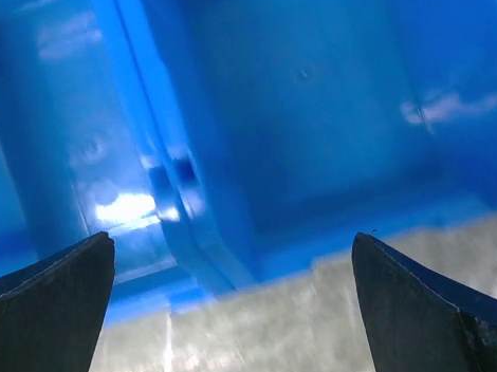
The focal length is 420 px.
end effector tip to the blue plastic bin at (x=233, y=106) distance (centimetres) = 14.7
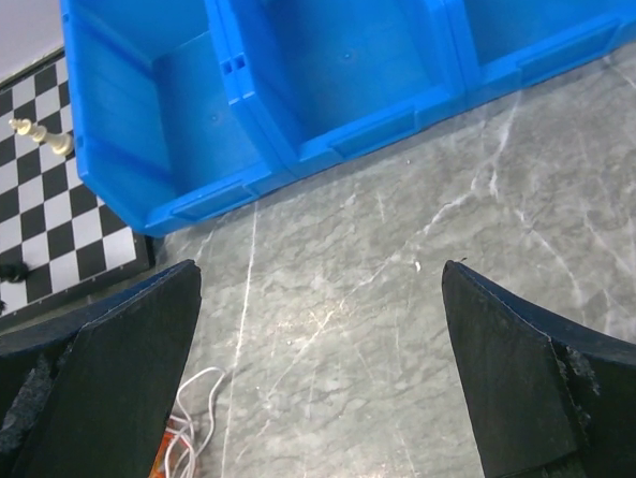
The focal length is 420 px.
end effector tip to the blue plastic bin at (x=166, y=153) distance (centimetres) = 35.2
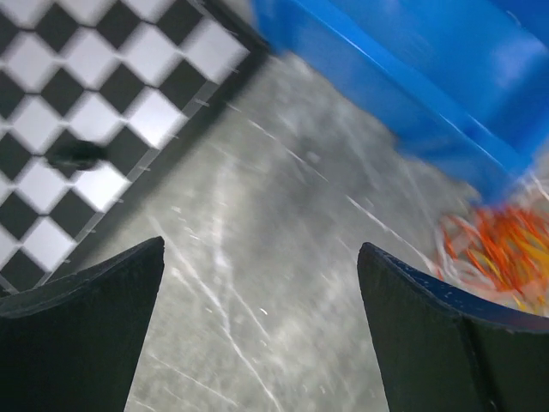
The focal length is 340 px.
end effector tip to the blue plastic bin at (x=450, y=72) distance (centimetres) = 23.5
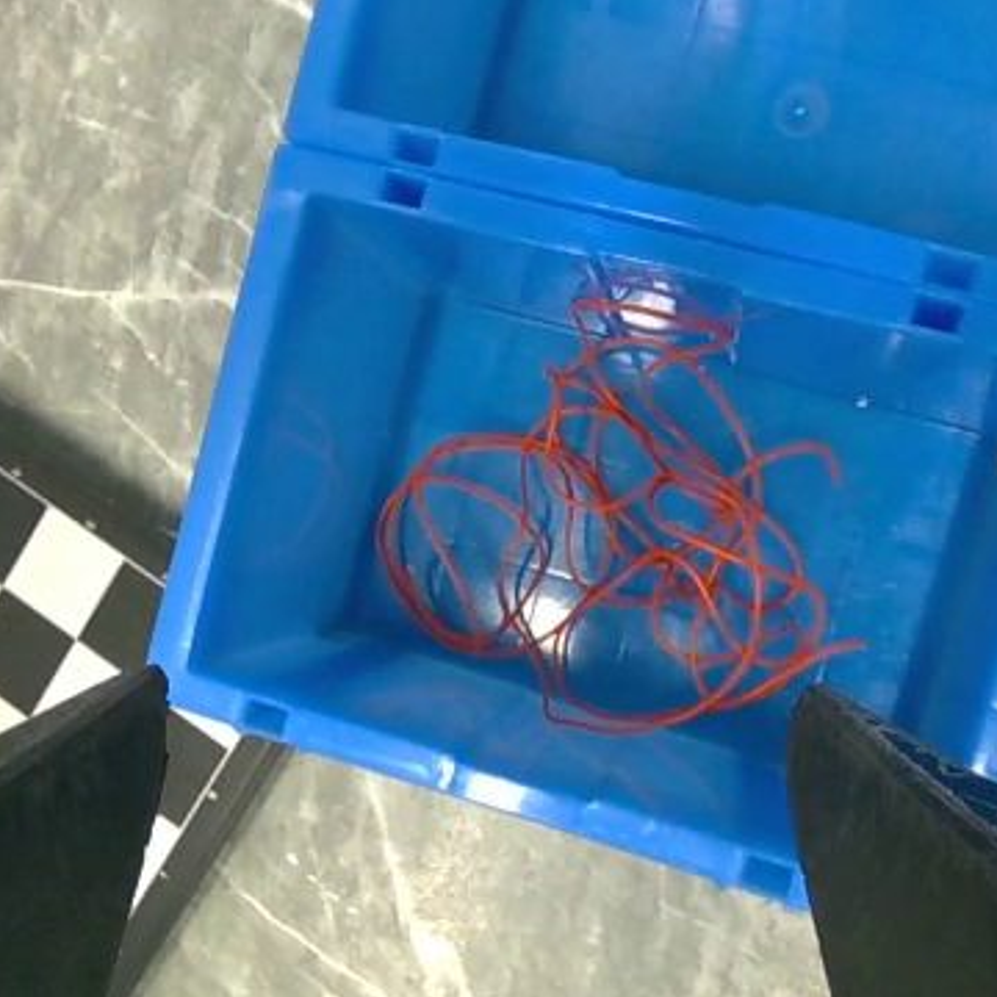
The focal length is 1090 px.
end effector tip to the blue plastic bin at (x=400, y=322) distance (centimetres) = 24.2
